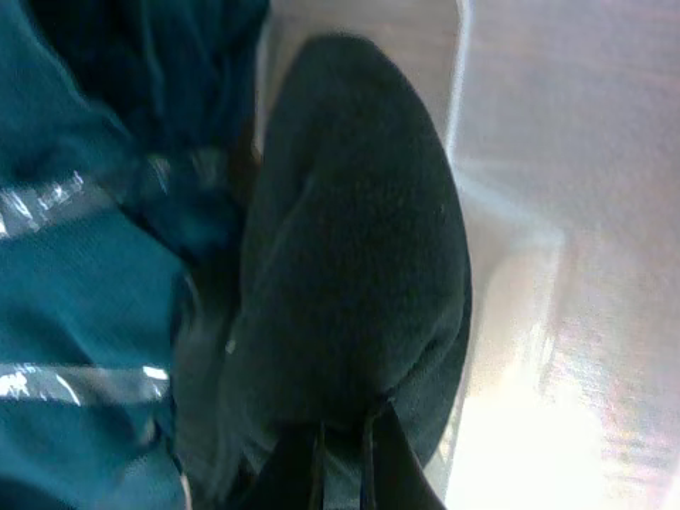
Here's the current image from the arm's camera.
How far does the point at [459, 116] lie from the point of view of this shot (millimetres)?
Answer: Approx. 182 millimetres
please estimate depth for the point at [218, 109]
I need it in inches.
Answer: Approx. 5.6 inches
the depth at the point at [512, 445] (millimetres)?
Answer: Approx. 225 millimetres
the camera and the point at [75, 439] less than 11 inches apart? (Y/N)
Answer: Y
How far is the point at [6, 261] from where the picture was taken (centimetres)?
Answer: Approx. 12.8 centimetres
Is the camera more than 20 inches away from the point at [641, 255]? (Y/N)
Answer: N
